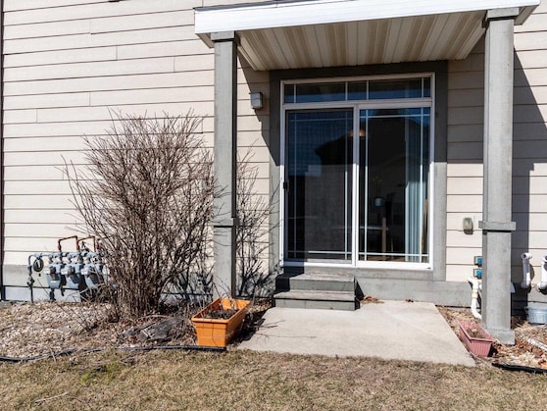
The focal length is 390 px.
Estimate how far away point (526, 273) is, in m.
3.902
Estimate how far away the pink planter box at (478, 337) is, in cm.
295.0
